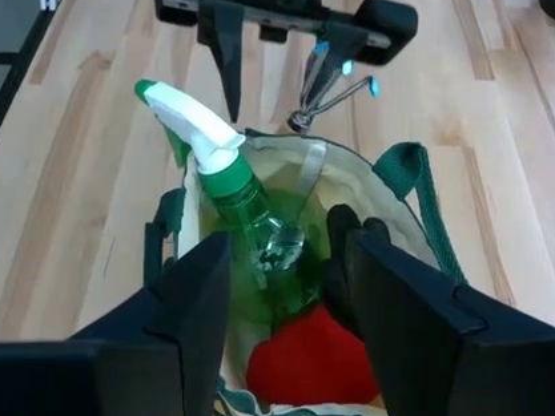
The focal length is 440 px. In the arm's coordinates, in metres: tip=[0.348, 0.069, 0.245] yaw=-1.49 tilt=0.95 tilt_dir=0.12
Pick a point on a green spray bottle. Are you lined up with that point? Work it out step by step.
Green spray bottle: pixel (272, 287)
Spot straight below the gripper: (291, 395)
Gap right in the image: about -0.011 m
Gap up in the image: about 0.050 m
Image right, in the arm's axes = (cos(yaw), sin(yaw)) = (cos(-1.49), sin(-1.49)) = (0.081, -0.997)
Image up, in the arm's axes = (-sin(yaw), cos(yaw)) = (0.997, 0.081)
Move = gap right * image right + gap up * image up = -0.011 * (0.081, -0.997) + 0.050 * (0.997, 0.081) = (0.049, 0.015) m
New position = tip + move = (0.348, 0.069) + (0.049, 0.015) = (0.397, 0.084) m
Length of the move = sqrt(0.049^2 + 0.015^2) = 0.051 m
Lined up (within 0.02 m)? 0.051 >= 0.02, so no
